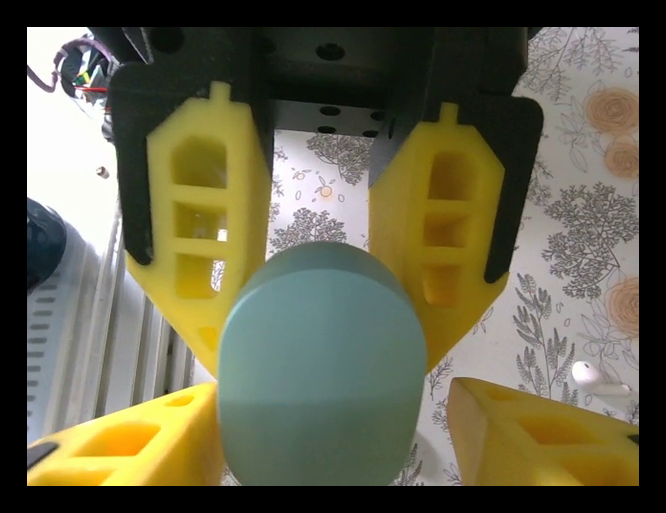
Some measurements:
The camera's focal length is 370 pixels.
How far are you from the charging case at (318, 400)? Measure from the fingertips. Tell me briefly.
Close to 28 millimeters.
